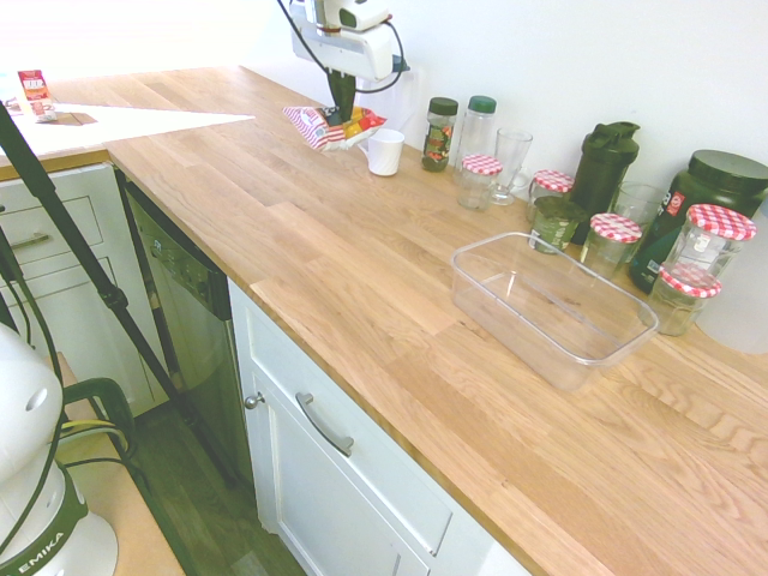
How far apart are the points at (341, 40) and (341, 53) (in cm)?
1.9
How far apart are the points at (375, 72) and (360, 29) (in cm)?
6.5
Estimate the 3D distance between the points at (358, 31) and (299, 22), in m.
0.144
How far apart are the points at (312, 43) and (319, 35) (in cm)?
2.4
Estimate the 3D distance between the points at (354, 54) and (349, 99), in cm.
9.6
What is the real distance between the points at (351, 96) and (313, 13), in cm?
14.8
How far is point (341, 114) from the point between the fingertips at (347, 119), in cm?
1.7
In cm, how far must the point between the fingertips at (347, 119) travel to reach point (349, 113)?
1.8
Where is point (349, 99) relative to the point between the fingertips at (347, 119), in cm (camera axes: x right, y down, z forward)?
0.7, -2.1, -4.1
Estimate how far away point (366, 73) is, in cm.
73.2
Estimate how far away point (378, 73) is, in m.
0.715
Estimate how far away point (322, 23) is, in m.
0.698
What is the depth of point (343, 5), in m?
0.669
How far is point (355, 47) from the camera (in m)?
0.717
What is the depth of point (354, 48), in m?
0.720
